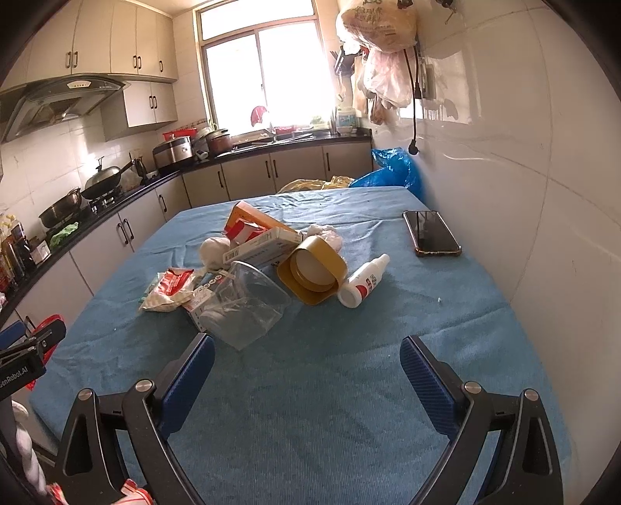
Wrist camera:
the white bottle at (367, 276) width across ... 3.0 cm
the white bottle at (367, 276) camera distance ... 27.0 cm
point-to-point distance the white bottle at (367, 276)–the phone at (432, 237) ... 17.6 cm
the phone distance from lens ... 35.8 cm
